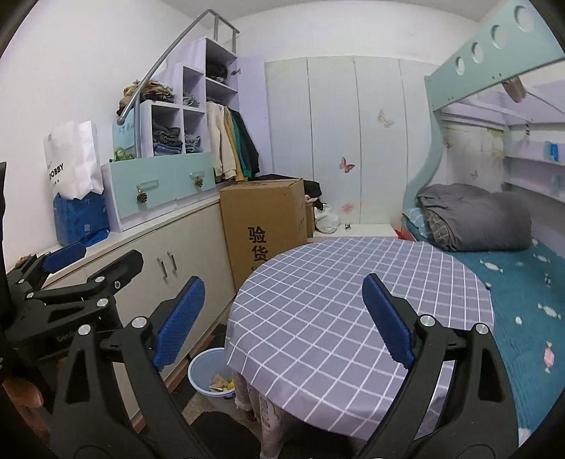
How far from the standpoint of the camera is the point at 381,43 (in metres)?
1.262

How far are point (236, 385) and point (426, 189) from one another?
5.729 feet

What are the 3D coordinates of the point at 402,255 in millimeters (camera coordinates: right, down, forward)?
(326, 101, 531)

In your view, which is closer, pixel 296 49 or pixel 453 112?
pixel 453 112

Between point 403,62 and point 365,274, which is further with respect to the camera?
point 403,62

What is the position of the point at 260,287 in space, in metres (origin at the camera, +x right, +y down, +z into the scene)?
(-0.051, 0.152, 0.462)

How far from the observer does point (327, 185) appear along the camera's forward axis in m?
1.760

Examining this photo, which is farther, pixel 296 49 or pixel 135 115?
pixel 296 49

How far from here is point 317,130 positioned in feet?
5.414

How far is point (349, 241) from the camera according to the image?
0.665 m

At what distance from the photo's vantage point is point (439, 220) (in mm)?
1059

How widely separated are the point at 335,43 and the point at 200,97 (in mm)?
1213

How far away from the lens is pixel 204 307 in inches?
43.48

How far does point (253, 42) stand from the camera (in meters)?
1.520

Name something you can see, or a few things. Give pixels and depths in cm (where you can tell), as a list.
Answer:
- round counter (353, 311): 35.5 cm
- rolled grey quilt (476, 219)
- bunk bed (530, 317)

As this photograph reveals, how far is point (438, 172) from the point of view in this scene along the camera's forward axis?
57.02 inches

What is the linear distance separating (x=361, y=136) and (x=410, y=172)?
49.4 centimetres

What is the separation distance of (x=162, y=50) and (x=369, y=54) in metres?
1.644
